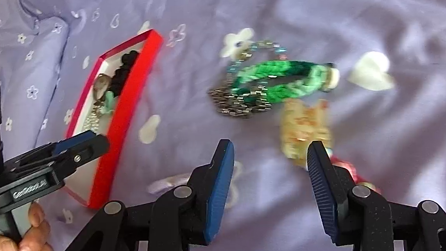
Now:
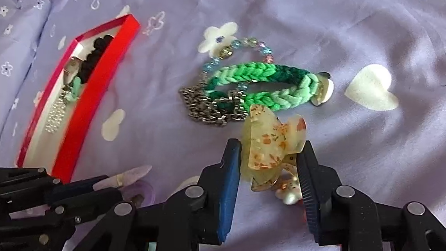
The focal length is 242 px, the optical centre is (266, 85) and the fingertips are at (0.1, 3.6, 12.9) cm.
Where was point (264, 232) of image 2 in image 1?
[291, 199]
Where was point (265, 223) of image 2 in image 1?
[292, 191]
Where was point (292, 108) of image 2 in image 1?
[307, 95]
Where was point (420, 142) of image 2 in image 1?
[414, 112]
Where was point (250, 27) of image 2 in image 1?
[264, 30]
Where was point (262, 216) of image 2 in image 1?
[289, 186]
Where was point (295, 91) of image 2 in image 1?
[306, 81]
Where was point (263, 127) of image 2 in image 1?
[295, 113]
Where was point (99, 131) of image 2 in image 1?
[137, 137]
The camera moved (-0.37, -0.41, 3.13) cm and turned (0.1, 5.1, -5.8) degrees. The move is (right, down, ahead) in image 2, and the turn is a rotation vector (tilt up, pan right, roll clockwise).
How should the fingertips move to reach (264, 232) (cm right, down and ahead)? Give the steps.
Same point in image 1: (291, 199)
Lens distortion: too large to triangulate
Depth by eye ~ 11.2 cm
Right of the camera ~ -0.1 cm
Down from the camera ~ 7.9 cm
Offset = (right, down, depth) - fingertips = (-0.1, 7.9, 11.2) - (0.1, 3.6, 12.9) = (-0.2, 4.3, -1.7) cm
Between the fingers? no
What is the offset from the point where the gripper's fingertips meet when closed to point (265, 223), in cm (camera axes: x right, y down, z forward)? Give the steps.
Same point in image 1: (292, 191)
Lens distortion: too large to triangulate
Depth by eye ~ 11.6 cm
Right of the camera ~ 0.0 cm
Down from the camera ~ 7.5 cm
Offset = (right, down, depth) - fingertips = (0.0, 7.5, 11.6) - (0.1, 3.6, 12.9) = (-0.1, 3.9, -1.3) cm
Between the fingers? no
